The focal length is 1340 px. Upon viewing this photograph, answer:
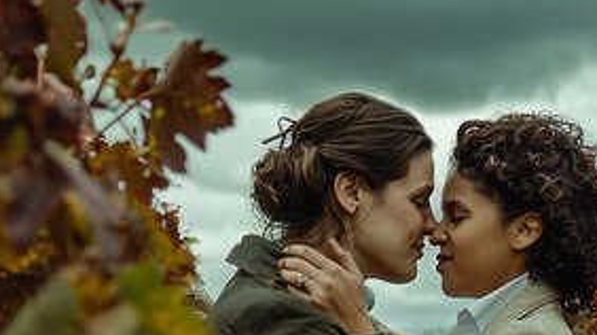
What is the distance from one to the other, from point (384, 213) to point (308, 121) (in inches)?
13.0

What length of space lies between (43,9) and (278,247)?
1856 millimetres

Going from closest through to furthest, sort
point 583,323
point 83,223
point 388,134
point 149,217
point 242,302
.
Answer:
1. point 83,223
2. point 149,217
3. point 242,302
4. point 388,134
5. point 583,323

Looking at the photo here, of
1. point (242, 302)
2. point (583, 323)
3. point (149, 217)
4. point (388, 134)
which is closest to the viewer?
point (149, 217)

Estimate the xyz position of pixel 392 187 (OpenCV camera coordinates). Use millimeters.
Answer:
(251, 53, 3561)

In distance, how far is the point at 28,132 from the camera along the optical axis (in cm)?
119

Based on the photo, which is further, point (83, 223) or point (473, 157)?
point (473, 157)

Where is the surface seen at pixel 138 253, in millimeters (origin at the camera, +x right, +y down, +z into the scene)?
(-165, 90, 1409)

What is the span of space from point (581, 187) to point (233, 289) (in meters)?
1.41

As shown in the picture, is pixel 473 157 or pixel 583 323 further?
pixel 583 323

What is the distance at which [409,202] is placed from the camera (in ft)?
11.8

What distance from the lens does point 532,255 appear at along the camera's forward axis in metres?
3.95

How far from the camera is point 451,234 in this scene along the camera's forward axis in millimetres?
3954

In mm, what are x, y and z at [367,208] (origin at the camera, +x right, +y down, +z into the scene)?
(183, 110, 3550)

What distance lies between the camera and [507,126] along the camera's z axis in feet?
13.3

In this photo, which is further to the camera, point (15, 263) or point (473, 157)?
point (473, 157)

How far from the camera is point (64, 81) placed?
1821 mm

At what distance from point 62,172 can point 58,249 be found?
0.23 metres

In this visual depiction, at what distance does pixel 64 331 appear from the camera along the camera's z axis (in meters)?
1.06

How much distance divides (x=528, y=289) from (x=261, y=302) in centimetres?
115

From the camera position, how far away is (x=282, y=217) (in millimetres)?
3657

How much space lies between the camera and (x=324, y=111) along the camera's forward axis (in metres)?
3.64

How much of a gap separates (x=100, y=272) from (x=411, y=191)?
8.01ft
